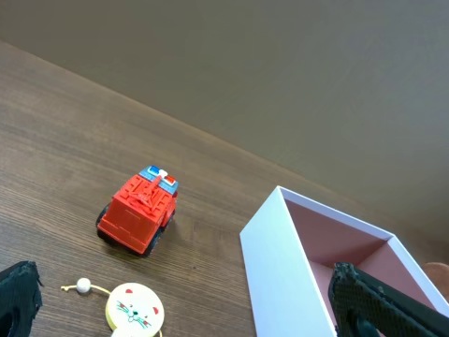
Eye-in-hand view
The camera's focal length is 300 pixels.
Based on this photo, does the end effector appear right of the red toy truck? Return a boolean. true
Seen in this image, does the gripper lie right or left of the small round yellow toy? right
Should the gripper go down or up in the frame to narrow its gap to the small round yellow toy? down
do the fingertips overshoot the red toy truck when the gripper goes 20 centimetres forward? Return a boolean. true
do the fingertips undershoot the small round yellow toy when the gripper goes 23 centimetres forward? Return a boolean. false
